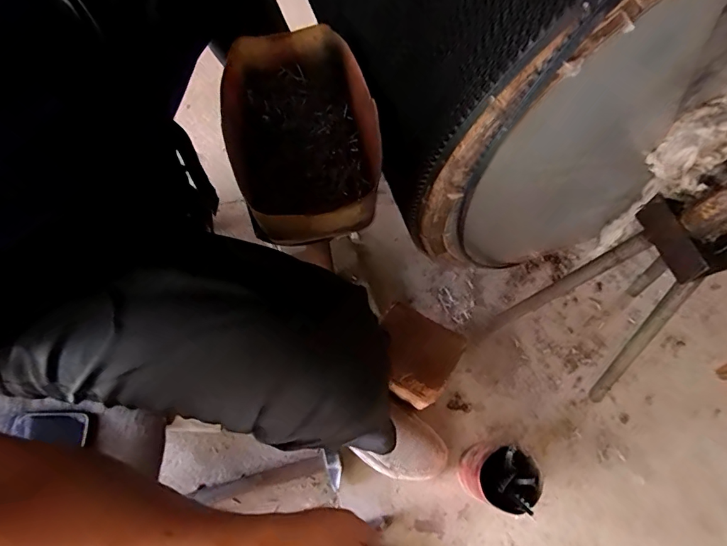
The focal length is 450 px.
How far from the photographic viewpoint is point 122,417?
1.597 feet

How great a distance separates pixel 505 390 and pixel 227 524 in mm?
533

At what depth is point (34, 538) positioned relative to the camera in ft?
0.94

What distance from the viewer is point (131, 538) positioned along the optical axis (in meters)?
0.32

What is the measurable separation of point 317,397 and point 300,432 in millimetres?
35

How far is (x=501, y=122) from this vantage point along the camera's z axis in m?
0.31

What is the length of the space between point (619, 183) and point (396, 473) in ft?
1.67

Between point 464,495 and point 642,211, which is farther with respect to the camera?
point 464,495

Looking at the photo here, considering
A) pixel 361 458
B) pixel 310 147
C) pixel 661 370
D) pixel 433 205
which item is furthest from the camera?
pixel 661 370

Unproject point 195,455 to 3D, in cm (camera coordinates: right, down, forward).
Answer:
(-26.8, 29.0, 71.5)

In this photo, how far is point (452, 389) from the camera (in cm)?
76.0

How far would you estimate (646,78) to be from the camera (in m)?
0.34

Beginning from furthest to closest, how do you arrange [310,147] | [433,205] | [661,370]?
[661,370] → [310,147] → [433,205]

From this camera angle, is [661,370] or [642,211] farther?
[661,370]

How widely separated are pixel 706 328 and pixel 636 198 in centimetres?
36.6

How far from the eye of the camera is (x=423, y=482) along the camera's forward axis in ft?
2.33

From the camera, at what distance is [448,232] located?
18.18 inches

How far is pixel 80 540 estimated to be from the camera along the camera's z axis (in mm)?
299

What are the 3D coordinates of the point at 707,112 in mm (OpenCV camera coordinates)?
(325, -151, 424)

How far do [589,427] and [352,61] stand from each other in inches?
26.36

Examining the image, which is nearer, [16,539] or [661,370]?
[16,539]

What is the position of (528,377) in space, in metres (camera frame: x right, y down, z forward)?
(0.282, 0.179, 0.765)

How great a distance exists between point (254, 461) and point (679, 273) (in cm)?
64.0
